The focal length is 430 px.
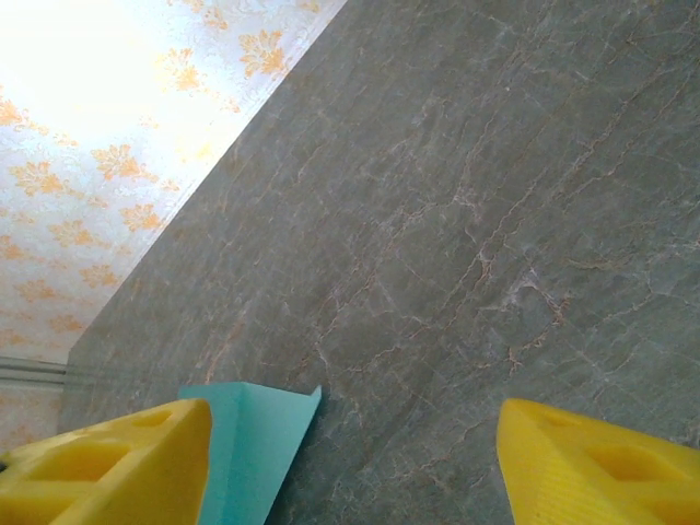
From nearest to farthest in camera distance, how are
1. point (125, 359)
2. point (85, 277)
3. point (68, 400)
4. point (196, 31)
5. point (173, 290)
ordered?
point (196, 31)
point (173, 290)
point (125, 359)
point (85, 277)
point (68, 400)

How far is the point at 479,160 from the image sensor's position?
0.265 meters

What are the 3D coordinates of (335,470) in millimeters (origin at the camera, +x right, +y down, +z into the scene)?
(-12, 135, 272)

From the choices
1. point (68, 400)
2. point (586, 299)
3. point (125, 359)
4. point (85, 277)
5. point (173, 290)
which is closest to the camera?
point (586, 299)

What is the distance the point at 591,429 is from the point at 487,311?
15.9cm

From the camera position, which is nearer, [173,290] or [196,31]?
[196,31]

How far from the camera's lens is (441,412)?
233 mm

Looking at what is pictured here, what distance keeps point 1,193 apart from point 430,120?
1.703 feet

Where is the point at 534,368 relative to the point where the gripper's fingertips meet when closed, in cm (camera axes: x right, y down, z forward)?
(8.7, 1.8, 11.3)

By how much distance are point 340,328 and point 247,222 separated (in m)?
0.194

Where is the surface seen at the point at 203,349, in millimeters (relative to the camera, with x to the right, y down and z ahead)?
(-152, 92, 432)

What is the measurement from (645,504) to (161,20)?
49.9 centimetres

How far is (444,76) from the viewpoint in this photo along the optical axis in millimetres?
308

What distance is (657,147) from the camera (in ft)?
0.645

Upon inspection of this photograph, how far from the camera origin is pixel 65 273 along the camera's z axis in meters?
0.630

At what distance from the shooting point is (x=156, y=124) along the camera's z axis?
0.491 metres

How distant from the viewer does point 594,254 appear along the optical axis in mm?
202

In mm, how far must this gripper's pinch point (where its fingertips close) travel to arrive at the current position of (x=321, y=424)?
214

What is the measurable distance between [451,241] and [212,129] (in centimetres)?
37.1

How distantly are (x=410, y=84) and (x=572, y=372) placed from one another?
0.238 meters

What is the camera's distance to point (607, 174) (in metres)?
0.209

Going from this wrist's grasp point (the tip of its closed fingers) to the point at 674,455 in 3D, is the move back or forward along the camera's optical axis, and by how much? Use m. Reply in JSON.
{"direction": "back", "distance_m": 0.027}

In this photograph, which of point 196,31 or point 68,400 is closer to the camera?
point 196,31

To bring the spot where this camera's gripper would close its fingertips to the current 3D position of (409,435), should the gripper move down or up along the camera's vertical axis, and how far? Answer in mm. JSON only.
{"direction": "down", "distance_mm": 65}

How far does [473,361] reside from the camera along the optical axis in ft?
0.751

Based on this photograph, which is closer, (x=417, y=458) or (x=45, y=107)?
(x=417, y=458)

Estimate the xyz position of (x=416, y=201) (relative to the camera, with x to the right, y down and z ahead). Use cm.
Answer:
(4.2, -3.9, 29.1)
